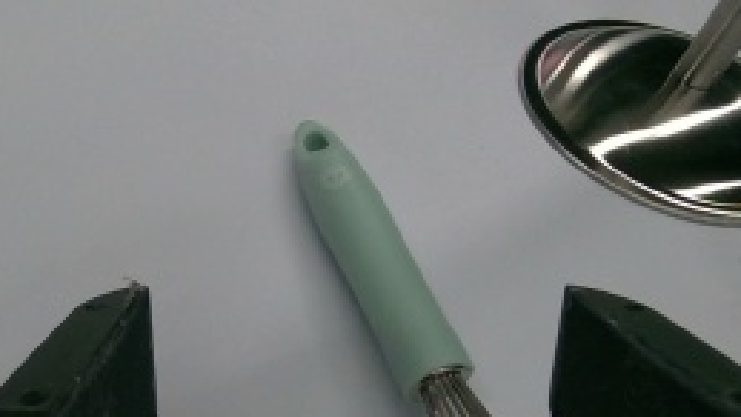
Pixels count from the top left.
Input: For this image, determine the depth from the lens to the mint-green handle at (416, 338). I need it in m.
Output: Estimated at 0.181 metres.
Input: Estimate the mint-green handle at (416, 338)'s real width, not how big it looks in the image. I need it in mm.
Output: It measures about 23 millimetres.
